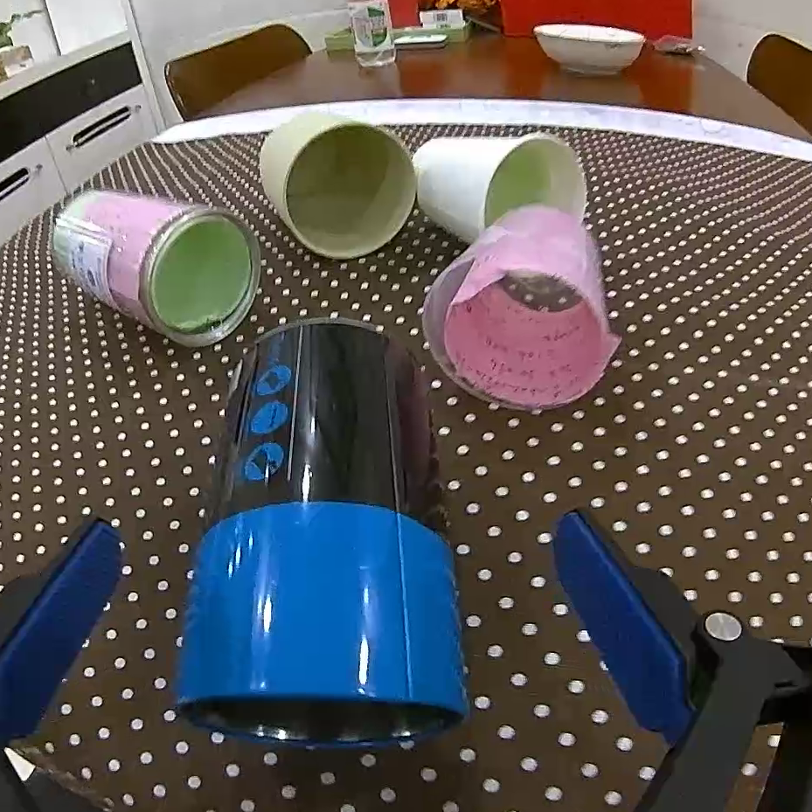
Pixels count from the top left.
What is the distance between the camera and the white cup at 472,182?
It's about 24.7cm away.
What is the distance between the camera and the blue cup at 322,628?
It's about 9.2cm away.
What is the distance between the camera and the white bowl?
It's about 59.6cm away.
What is the distance between the camera and the spray bottle?
It's about 73.1cm away.
Can you estimate how wide the blue cup at 322,628 actually is?
About 5.5cm, judging by the image.
How distant is the white bowl at 579,48 from the spray bottle at 370,8?
Estimated: 34.1cm.
